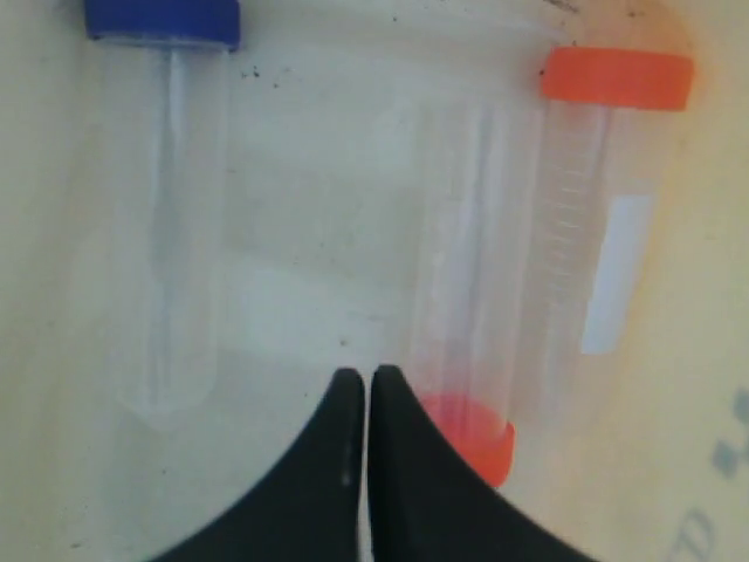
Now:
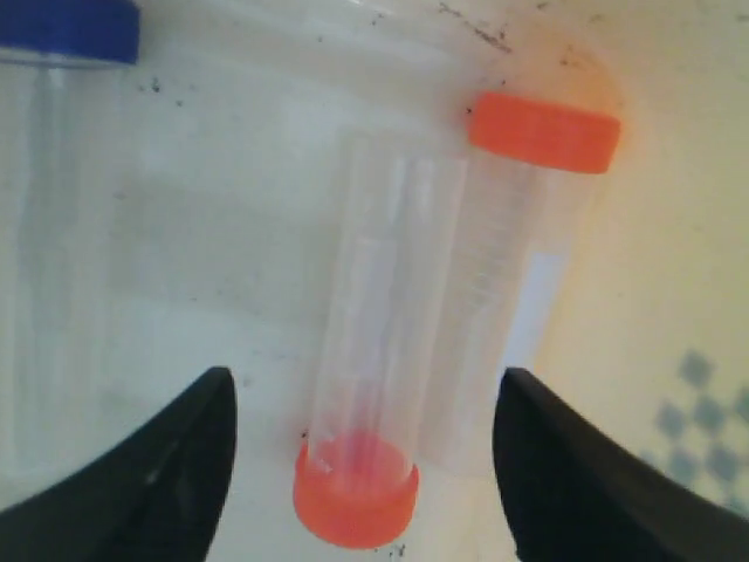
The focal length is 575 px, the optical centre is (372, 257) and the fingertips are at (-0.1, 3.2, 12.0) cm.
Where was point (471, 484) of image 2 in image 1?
[567, 441]
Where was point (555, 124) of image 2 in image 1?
[627, 67]
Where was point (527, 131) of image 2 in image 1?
[599, 77]
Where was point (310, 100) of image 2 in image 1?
[390, 76]
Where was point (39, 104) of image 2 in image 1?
[163, 83]
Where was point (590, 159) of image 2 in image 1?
[666, 97]
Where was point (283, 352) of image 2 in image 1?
[376, 313]
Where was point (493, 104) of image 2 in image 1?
[563, 57]
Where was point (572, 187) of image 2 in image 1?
[651, 126]
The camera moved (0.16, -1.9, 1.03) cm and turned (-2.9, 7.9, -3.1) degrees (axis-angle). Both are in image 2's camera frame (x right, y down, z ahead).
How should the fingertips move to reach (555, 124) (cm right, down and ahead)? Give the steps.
Same point in image 1: (627, 67)
Lens distortion: small
Without the rotation = (627, 67) rotated by (2.9, -7.9, 3.1) degrees = (551, 56)
Disparity in y = 56 - 124 = -68 px
Pixels from centre = 56 - 257 = -201 px
Depth = (focal length * move down - pixels from centre * move ahead) / disparity = (575 * (-1.9) - (-201) * 1.03) / (-68) = (-1092.5 - (-207.03)) / (-68) = -885.47 / (-68) = 13.0 cm
Right of the camera = (x - centre x) * depth / focal length = (555 - 372) * 13.0 / 575 = 4.1 cm
Down from the camera = (y - centre y) * depth / focal length = (124 - 257) * 13.0 / 575 = -3.0 cm
From the fingertips = (right, down, depth) - fingertips = (4.1, -3.0, 13.0) - (-0.1, 3.2, 12.0) = (4.2, -6.2, 1.0) cm
Between the fingers? no
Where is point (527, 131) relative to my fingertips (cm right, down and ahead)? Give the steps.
Same point in image 1: (599, 77)
Lens distortion: small
Without the rotation = (599, 77) rotated by (2.9, -7.9, 3.1) degrees = (524, 63)
Disparity in y = 63 - 131 = -68 px
Pixels from centre = 63 - 257 = -194 px
Depth = (focal length * move down - pixels from centre * move ahead) / disparity = (575 * (-1.9) - (-194) * 1.03) / (-68) = (-1092.5 - (-199.82)) / (-68) = -892.68 / (-68) = 13.1 cm
Right of the camera = (x - centre x) * depth / focal length = (527 - 372) * 13.1 / 575 = 3.5 cm
Down from the camera = (y - centre y) * depth / focal length = (131 - 257) * 13.1 / 575 = -2.9 cm
From the fingertips = (right, down, depth) - fingertips = (3.5, -2.9, 13.1) - (-0.1, 3.2, 12.0) = (3.6, -6.1, 1.1) cm
Between the fingers? no
